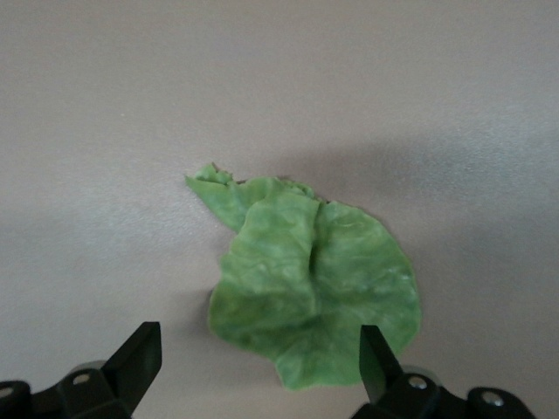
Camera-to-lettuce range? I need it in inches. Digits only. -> 7.0
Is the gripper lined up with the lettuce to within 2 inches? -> yep
